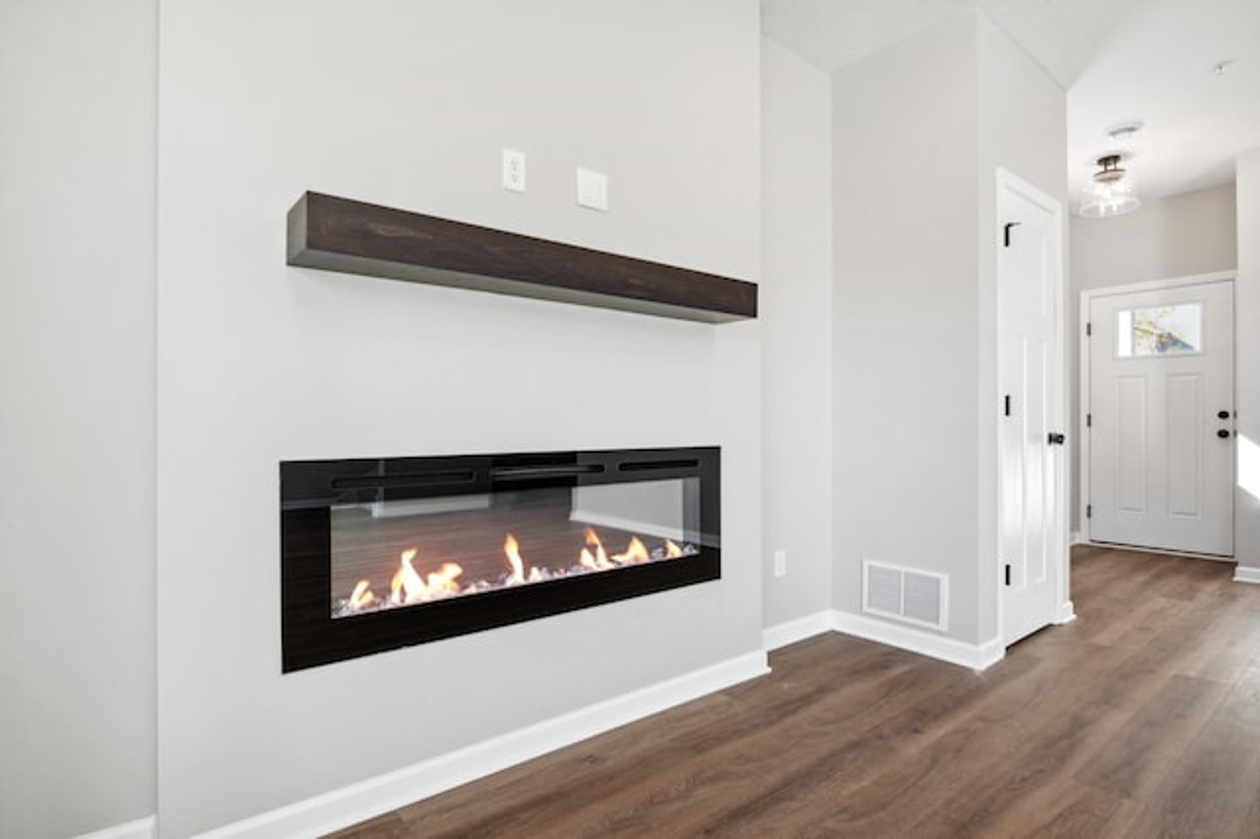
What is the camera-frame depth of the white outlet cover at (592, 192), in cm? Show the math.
Opposite edges: (592, 169), (592, 209)
True span across the line of sight ≈ 12.7 cm
Span in pixels = 209 − 169 = 40 px
Focal length ≈ 680 px
Distance = focal length × true span / span in pixels = 680 × 12.7 / 40 = 215.9 cm
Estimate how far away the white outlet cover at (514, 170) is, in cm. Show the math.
Opposite edges: (514, 149), (514, 191)
True span across the line of sight ≈ 12.6 cm
Span in pixels = 191 − 149 = 42 px
Distance = focal length × true span / span in pixels = 680 × 12.6 / 42 = 204.0 cm
